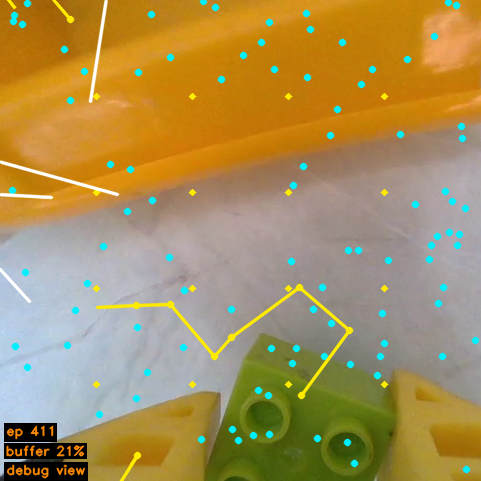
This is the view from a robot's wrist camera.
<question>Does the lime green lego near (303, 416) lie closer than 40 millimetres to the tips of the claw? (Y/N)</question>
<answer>Y.</answer>
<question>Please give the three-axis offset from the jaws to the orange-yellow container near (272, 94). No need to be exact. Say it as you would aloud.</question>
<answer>Left: four millimetres, up: sixty-six millimetres and back: zero millimetres.</answer>
